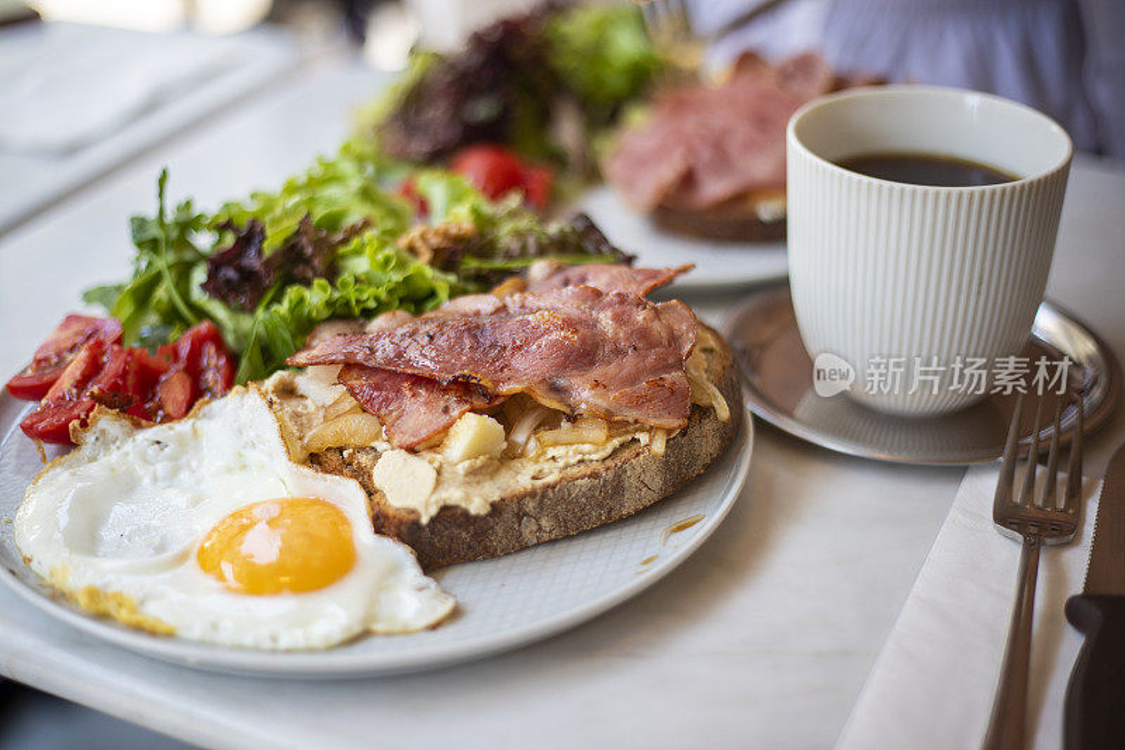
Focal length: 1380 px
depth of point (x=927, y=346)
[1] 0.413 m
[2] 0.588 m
[1]
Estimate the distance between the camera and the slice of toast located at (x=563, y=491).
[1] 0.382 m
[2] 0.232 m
[1]
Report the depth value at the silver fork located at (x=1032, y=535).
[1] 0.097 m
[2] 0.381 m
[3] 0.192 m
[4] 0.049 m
[2]
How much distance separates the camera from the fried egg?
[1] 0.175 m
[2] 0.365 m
[2]
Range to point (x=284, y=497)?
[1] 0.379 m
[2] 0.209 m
[1]
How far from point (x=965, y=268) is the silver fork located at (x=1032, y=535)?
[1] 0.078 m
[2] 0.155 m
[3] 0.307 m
[1]
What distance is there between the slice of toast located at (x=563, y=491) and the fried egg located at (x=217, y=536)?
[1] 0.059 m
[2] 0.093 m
[2]
